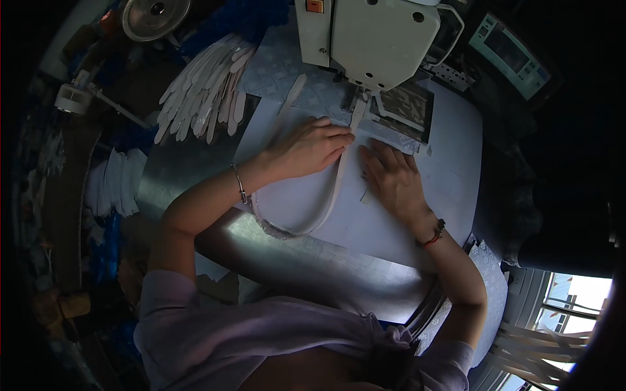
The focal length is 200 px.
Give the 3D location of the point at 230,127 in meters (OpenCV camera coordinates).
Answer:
(-0.174, -0.134, 0.358)

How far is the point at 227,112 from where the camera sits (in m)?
0.363

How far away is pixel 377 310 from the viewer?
33.8 cm

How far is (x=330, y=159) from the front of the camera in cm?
32.8

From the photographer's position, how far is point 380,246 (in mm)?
341

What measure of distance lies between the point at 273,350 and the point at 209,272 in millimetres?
1112

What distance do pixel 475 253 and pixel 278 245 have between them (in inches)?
16.02

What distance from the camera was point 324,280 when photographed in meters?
0.343

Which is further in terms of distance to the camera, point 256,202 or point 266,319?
point 256,202

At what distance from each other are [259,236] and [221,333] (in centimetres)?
19.8

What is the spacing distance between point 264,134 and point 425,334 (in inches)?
20.58

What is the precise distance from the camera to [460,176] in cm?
35.5

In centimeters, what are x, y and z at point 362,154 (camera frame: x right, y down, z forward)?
(8.0, -7.3, 35.1)

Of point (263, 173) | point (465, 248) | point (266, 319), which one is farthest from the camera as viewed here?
point (465, 248)

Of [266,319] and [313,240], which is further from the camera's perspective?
[313,240]

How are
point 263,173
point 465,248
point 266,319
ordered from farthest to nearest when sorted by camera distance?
1. point 465,248
2. point 263,173
3. point 266,319

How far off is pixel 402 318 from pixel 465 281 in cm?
16.6

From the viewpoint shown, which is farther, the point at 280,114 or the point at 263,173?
the point at 280,114

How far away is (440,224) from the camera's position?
0.904 ft

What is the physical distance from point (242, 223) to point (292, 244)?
0.101 meters

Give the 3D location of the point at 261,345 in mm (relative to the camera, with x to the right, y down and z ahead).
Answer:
(-61, 163, 167)

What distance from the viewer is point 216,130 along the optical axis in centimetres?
36.6

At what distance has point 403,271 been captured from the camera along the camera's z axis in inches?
13.27
